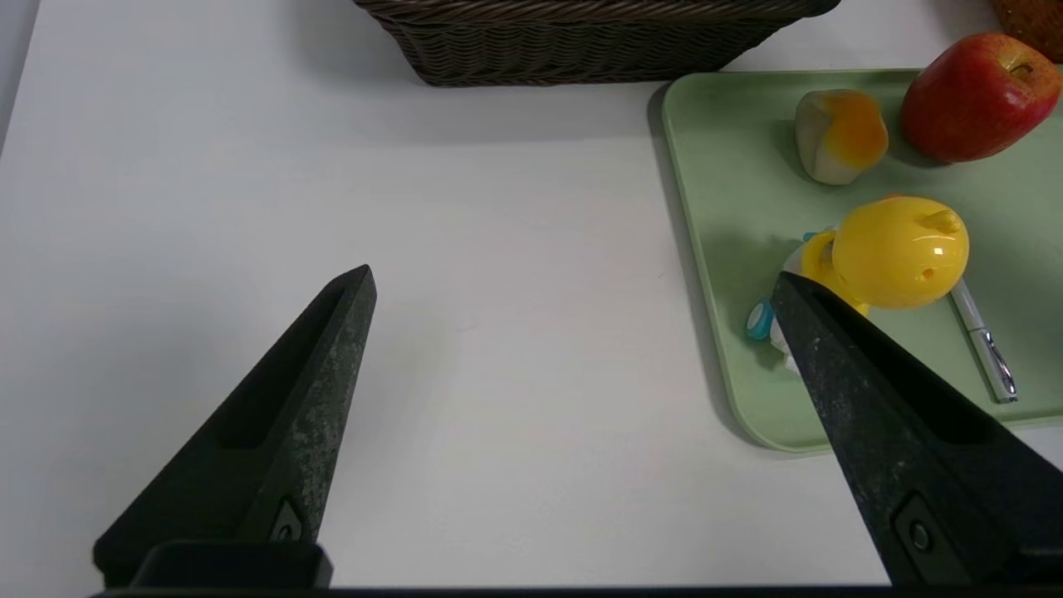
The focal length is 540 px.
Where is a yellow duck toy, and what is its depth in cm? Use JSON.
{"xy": [887, 260], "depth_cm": 23.6}
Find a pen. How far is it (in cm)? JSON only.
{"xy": [994, 366], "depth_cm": 32.7}
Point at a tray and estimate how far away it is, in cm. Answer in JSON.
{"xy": [754, 204], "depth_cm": 36.4}
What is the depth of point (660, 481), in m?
0.30
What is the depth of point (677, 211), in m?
0.36
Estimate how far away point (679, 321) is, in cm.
33.1
